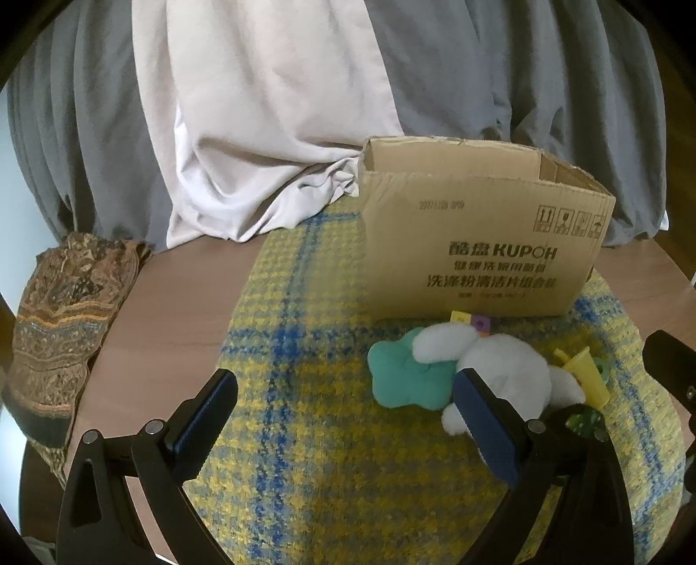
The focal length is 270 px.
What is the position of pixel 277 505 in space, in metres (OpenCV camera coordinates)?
(-0.049, 0.157, 0.150)

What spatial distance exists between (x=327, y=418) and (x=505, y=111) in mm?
575

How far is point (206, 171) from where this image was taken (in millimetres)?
363

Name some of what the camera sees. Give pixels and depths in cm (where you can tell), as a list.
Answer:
- open cardboard box (478, 243): 18.8 cm
- patterned folded cloth (60, 321)
- white plush rabbit (500, 360): 15.7 cm
- yellow cup (587, 373)
- round brown table (182, 296): 36.6 cm

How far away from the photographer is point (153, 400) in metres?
0.231

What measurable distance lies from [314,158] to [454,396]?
0.463 metres

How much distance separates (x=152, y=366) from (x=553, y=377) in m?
0.427

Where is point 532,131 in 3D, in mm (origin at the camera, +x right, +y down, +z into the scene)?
(336, -292, 320)

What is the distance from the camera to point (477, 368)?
0.164m

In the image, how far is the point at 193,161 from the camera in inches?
13.54

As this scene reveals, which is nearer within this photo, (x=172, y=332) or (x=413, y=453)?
(x=413, y=453)

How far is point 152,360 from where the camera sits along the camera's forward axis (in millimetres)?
277

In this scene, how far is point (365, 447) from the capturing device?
0.590 feet

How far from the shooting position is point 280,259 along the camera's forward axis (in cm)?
38.2

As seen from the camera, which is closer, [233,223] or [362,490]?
[362,490]

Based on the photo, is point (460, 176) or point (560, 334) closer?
point (460, 176)

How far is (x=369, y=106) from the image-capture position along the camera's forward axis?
39.8 cm

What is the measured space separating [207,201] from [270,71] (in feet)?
0.829
